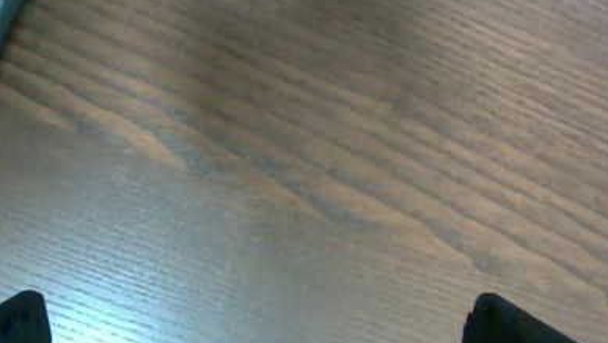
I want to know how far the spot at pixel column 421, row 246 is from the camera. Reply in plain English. About 28 cm from the camera.
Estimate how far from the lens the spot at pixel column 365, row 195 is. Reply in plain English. 28 cm, roughly.
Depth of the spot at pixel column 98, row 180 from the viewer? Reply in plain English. Estimated at 25 cm.
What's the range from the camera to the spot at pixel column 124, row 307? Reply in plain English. That's 25 cm.
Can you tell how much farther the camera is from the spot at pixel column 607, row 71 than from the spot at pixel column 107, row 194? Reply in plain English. Depth difference is 6 cm.
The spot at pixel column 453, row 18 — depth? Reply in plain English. 29 cm, roughly.
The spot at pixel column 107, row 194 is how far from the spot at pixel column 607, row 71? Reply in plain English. Best guess: 29 cm.
